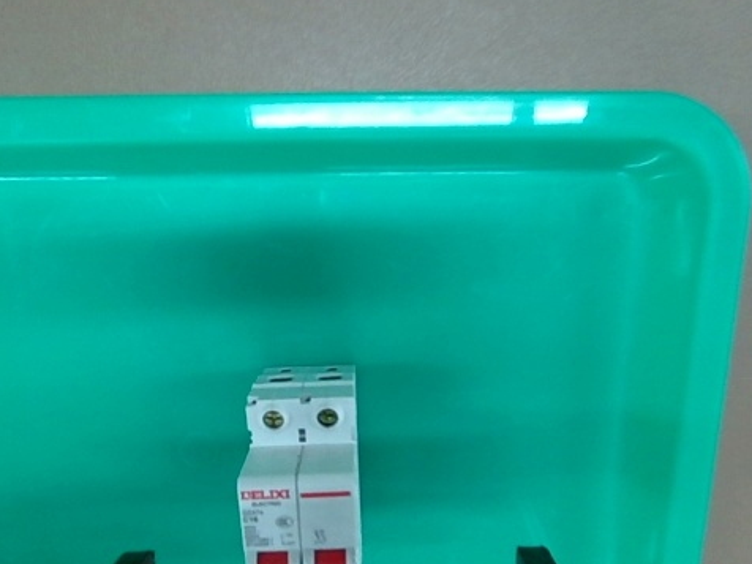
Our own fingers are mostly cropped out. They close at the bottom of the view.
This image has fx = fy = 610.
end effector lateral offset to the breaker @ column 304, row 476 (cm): left by 1.1
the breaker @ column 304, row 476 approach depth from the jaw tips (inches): 0.9
